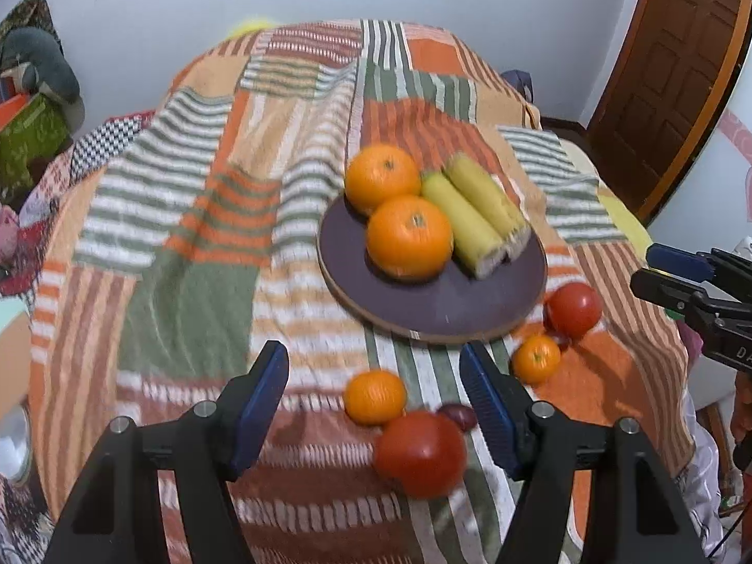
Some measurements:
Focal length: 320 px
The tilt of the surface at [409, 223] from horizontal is 14 degrees.
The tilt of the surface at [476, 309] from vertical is 70 degrees.
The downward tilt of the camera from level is 56 degrees.
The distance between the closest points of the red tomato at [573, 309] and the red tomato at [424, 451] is 12.3 cm.
